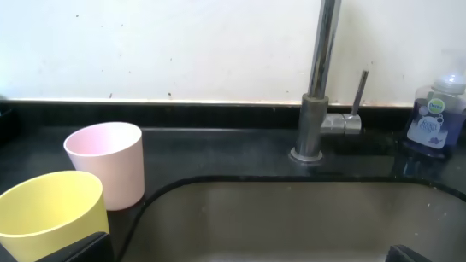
Compared with the thin lever handle, is the yellow cup at (49, 212) on the right or the left in the picture? Answer: left
With the faucet held still, would the gripper need to move right to line up with it? Answer: yes
So to get the thin lever handle to the yellow cup at (49, 212), are we moving it closer to the camera or farther from the camera? Answer: closer
Compared to the thin lever handle, is the pink cup at (98, 143) more to the left or to the right in this photo? Answer: left
Which is it for the yellow cup at (49, 212) to reach the faucet: farther from the camera, or closer to it? Answer: farther
The yellow cup at (49, 212) doesn't move. Which direction in the frame, up or down, does the thin lever handle have to travel to reach it? Answer: down
